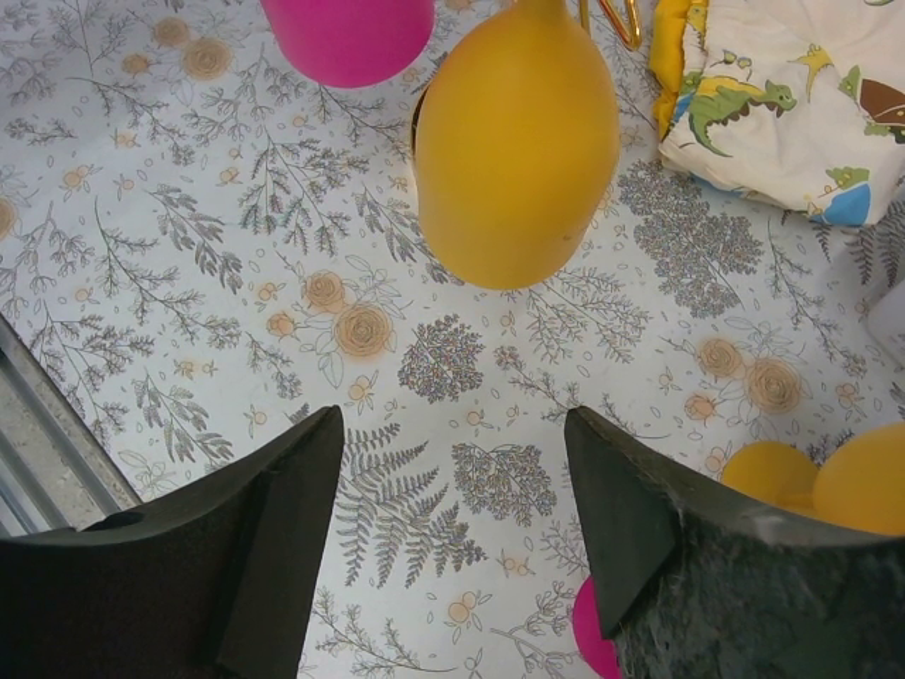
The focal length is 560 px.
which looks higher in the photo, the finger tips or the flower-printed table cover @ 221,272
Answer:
the flower-printed table cover @ 221,272
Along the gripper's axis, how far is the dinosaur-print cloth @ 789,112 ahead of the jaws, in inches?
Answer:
10.9in
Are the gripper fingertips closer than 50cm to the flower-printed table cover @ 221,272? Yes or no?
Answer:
yes
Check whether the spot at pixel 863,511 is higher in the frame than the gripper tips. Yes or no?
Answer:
no
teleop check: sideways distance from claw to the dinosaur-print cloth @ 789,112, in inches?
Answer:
right 8.8in
